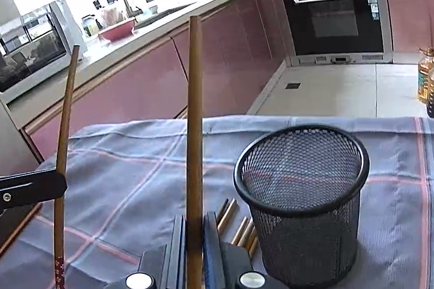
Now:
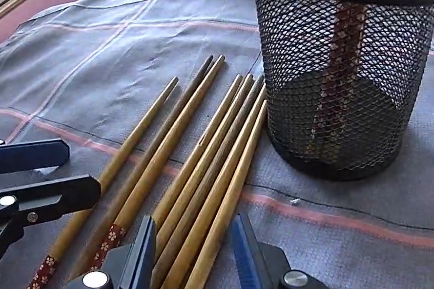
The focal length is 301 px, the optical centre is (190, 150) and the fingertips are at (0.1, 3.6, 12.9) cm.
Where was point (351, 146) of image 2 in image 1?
[311, 273]
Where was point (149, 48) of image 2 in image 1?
[180, 188]
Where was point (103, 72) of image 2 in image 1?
[148, 207]
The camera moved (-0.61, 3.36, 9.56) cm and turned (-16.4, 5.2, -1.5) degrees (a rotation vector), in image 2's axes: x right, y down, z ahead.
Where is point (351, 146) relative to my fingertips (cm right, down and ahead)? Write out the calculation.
In image 1: (311, 273)
Lens distortion: significant, but it mostly cancels in the depth
Without the rotation = (311, 273) rotated by (16.4, -5.2, 1.5) degrees = (271, 181)
Shift in x = 271 - 351 = -80 px
Pixels from centre = 271 - 190 = 81 px
Depth = (focal length · move right - pixels from centre · move ahead) / shift = (301 · (-0.61) - 81 · 9.56) / (-80) = (-183.61 - 774.36) / (-80) = -957.97 / (-80) = 12.0 cm
Right of the camera ≈ 7.1 cm
Down from the camera ≈ -0.2 cm
Offset = (right, down, depth) - fingertips = (7.1, -0.2, 12.0) - (0.1, 3.6, 12.9) = (7.0, -3.8, -0.9) cm
Between the fingers? no
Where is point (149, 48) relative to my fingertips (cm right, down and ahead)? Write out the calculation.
In image 1: (180, 188)
Lens distortion: too large to triangulate
Depth ≈ 25.2 cm
Right of the camera ≈ -3.7 cm
Down from the camera ≈ -9.0 cm
Offset = (right, down, depth) - fingertips = (-3.7, -9.0, 25.2) - (0.1, 3.6, 12.9) = (-3.8, -12.6, 12.3) cm
Between the fingers? no
